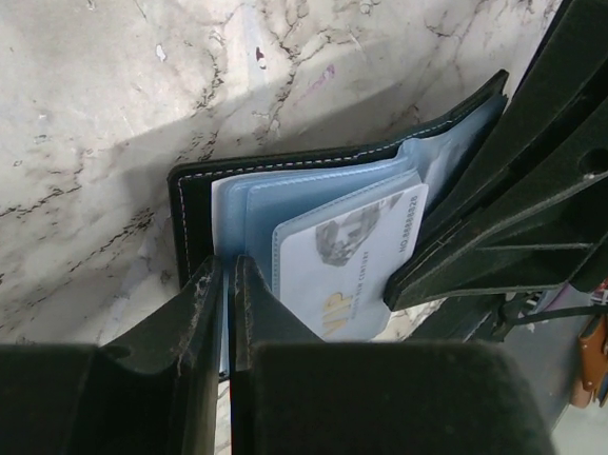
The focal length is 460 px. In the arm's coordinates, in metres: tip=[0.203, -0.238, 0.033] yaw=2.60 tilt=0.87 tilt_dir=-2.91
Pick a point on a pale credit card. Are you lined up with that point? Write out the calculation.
Pale credit card: at (346, 243)
Spot straight below the gripper: (193, 245)
Offset right in the image ~ 0.028 m
Offset up in the image ~ 0.008 m
Image right, in the arm's axes = (cos(yaw), sin(yaw)) = (cos(2.60), sin(2.60)) = (-0.857, 0.516)
Image up, in the arm's axes = (-sin(yaw), cos(yaw)) = (-0.516, -0.857)
Move = offset right * image right + offset up * image up = 0.028 * (-0.857, 0.516) + 0.008 * (-0.516, -0.857) = (-0.028, 0.008) m
Target = tip + move = (0.203, -0.238) + (-0.028, 0.008) = (0.175, -0.230) m
Length of the move = sqrt((-0.028)**2 + 0.008**2) = 0.029 m
Lined up (within 0.02 m)? 0.029 >= 0.02, so no
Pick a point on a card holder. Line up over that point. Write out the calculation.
Card holder: at (191, 176)
Spot straight below the gripper: (193, 245)
Offset right in the image ~ -0.013 m
Offset up in the image ~ 0.032 m
Image right, in the arm's axes = (cos(yaw), sin(yaw)) = (cos(2.60), sin(2.60)) = (-0.857, 0.516)
Image up, in the arm's axes = (-sin(yaw), cos(yaw)) = (-0.516, -0.857)
Move = offset right * image right + offset up * image up = -0.013 * (-0.857, 0.516) + 0.032 * (-0.516, -0.857) = (-0.005, -0.034) m
Target = tip + move = (0.203, -0.238) + (-0.005, -0.034) = (0.198, -0.272) m
Length of the move = sqrt((-0.005)**2 + (-0.034)**2) = 0.034 m
Lined up to begin with (within 0.02 m)? 0.034 >= 0.02, so no
